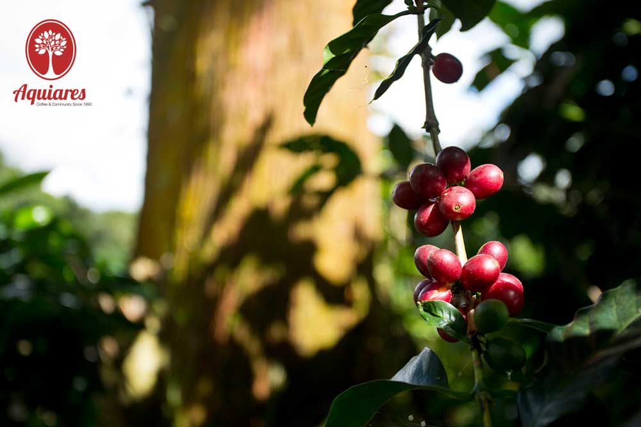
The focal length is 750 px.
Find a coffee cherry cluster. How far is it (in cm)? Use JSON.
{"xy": [443, 195], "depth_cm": 26.8}
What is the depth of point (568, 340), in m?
0.254
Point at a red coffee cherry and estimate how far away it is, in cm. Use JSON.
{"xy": [507, 292], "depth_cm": 25.6}
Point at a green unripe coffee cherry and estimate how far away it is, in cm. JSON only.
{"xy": [506, 353], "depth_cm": 24.6}
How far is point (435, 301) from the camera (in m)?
0.255
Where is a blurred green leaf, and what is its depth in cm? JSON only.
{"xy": [342, 59], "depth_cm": 28.8}
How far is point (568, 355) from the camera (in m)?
0.251
